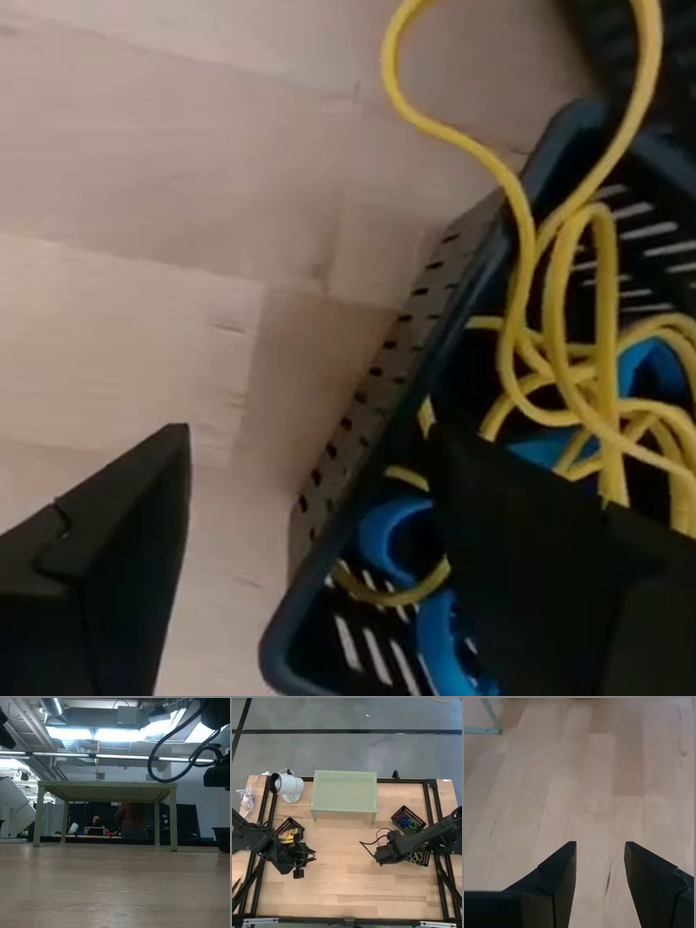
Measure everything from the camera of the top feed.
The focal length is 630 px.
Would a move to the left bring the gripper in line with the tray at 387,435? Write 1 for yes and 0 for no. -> 0
